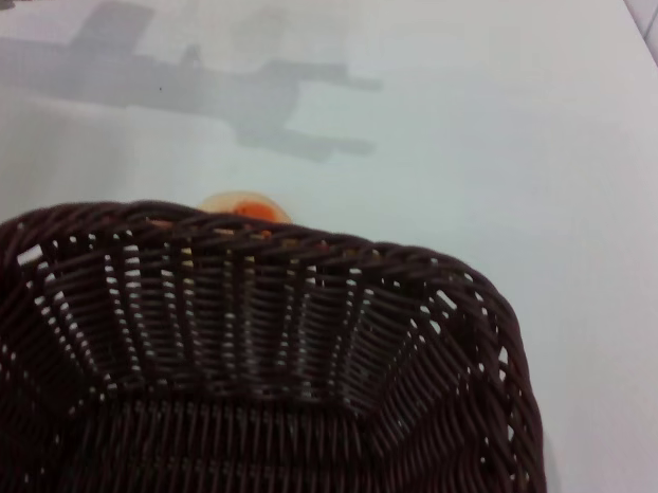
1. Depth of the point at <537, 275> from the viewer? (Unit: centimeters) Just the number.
37.0
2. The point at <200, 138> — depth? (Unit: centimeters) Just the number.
43.2
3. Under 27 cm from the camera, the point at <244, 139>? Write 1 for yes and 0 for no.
0
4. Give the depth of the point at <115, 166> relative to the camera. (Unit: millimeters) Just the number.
414
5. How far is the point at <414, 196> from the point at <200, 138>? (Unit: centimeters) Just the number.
14.8
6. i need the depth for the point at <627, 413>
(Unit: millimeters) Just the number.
320
